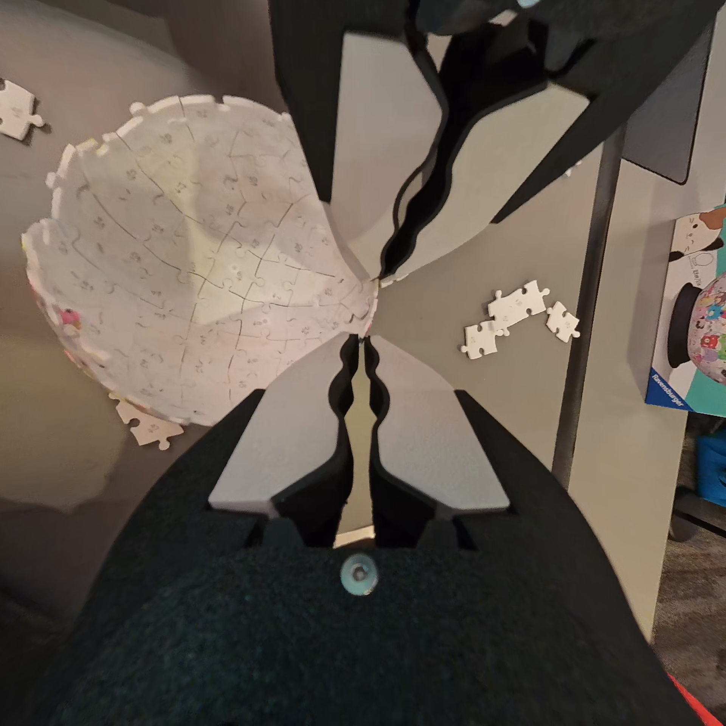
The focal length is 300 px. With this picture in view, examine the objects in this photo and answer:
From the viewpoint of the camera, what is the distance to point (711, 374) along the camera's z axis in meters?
0.270

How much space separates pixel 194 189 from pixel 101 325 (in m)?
0.080

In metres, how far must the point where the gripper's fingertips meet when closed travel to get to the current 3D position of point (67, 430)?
0.183

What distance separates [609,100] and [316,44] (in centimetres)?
7.2

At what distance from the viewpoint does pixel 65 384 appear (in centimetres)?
17.7

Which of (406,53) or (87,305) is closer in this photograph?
(406,53)

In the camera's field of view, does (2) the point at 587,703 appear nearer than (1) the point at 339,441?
Yes

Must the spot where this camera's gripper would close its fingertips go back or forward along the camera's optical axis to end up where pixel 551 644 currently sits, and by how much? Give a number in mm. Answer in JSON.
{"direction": "back", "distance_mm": 101}

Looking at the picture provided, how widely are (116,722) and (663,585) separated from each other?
7.020 feet

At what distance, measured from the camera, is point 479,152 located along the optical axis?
85mm

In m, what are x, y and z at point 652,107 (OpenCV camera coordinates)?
(0.277, -0.245, 0.292)

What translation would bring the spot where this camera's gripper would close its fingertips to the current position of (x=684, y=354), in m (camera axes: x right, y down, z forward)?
(0.307, 0.002, 0.147)

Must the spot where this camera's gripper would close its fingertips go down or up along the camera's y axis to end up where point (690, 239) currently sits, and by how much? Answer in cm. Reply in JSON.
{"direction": "up", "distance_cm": 11.0}

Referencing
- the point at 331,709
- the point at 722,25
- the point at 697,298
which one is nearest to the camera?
the point at 331,709

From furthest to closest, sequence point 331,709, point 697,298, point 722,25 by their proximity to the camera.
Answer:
1. point 722,25
2. point 697,298
3. point 331,709

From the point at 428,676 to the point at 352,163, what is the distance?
0.108 m

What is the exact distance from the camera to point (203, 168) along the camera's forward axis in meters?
0.142

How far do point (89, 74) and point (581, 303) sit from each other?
1.278ft

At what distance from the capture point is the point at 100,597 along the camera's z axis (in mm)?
49

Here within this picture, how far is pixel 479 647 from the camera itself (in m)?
0.042

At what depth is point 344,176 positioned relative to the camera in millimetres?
89

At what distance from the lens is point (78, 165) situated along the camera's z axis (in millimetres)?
108

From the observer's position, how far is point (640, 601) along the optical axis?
33.1 centimetres

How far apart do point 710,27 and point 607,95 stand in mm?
460

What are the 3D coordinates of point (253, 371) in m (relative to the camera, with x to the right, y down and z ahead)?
(-0.064, 0.005, 0.177)

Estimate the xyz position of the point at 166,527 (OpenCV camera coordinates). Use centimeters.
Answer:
(-3.8, 3.2, 5.9)

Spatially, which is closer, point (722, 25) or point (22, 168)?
point (22, 168)
